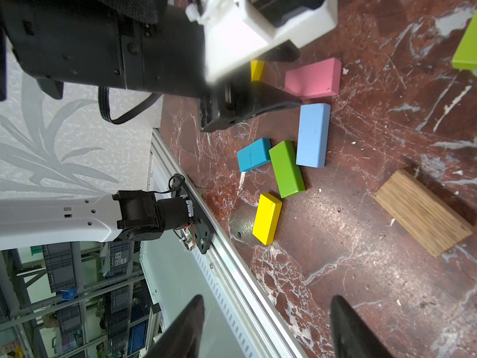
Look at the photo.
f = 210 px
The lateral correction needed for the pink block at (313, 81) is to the right.
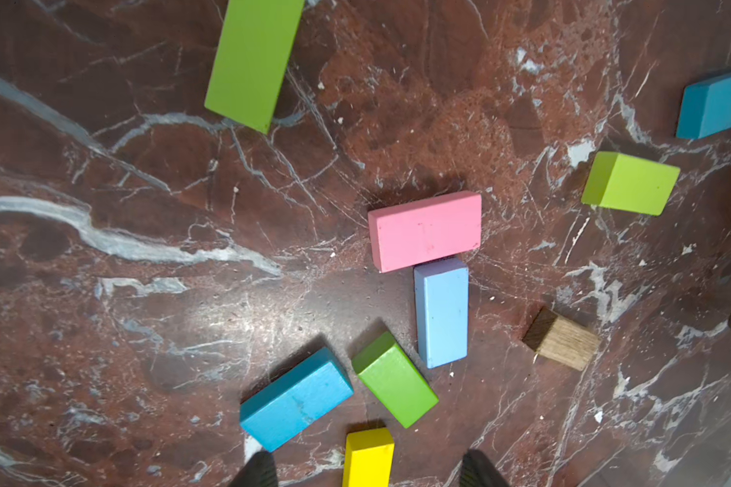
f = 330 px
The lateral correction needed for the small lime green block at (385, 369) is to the right.
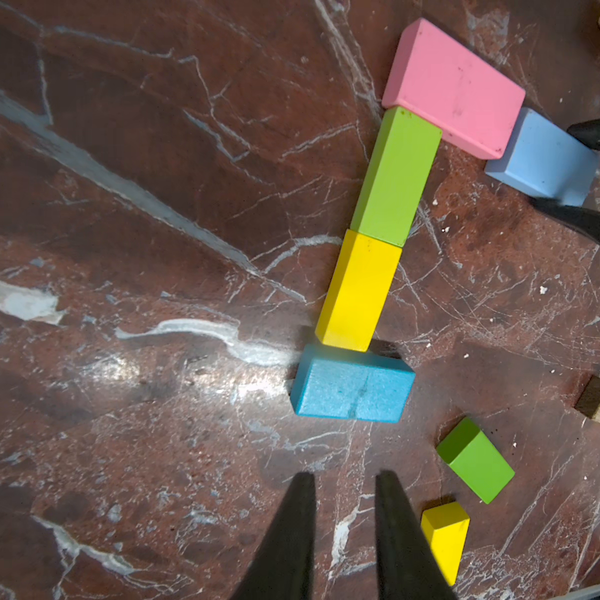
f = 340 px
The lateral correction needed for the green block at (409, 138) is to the right.
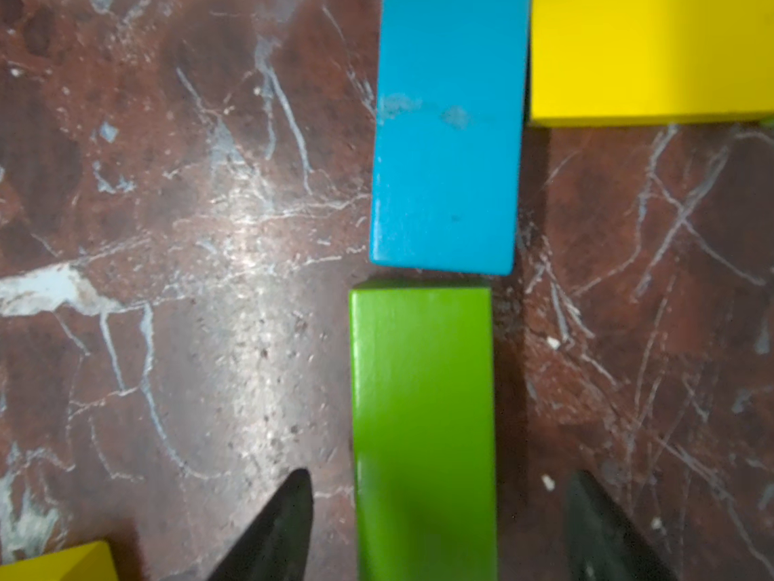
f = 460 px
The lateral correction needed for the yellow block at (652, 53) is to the right.
